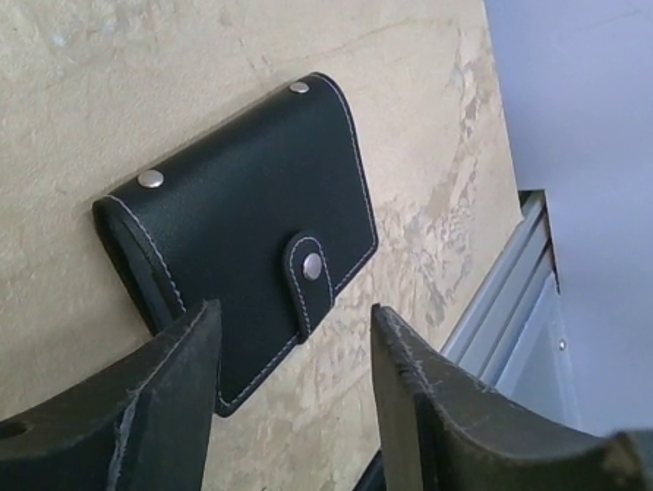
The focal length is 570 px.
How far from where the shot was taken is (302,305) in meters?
0.199

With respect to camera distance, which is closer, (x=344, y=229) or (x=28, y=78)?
(x=28, y=78)

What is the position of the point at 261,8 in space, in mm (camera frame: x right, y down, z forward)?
(-24, -88, 207)

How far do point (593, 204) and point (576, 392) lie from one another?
20.0 cm

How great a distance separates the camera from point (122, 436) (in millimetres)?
76

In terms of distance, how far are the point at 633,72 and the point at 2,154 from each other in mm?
374

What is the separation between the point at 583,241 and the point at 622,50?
0.156 metres

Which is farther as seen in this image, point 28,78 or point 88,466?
point 28,78

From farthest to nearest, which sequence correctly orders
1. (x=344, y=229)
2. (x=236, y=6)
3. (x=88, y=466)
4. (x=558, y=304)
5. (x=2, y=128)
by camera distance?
(x=558, y=304) → (x=344, y=229) → (x=236, y=6) → (x=2, y=128) → (x=88, y=466)

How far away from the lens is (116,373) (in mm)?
98

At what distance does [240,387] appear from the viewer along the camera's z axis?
0.184 metres

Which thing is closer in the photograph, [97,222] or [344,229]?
[97,222]

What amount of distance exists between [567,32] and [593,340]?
26.8 centimetres

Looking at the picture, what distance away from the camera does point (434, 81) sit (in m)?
0.317

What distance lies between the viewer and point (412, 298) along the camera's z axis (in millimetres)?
305

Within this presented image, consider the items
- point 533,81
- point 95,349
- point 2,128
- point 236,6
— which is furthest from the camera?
point 533,81

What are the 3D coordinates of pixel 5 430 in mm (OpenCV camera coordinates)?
(-41, 24, 73)

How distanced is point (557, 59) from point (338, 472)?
0.304 meters

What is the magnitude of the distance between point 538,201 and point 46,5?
0.395 meters

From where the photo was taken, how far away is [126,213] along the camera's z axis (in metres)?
0.149

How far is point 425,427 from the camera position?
0.078 meters

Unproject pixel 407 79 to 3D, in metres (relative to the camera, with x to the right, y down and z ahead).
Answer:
(0.042, -0.086, 0.294)

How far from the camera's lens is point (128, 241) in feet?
0.495
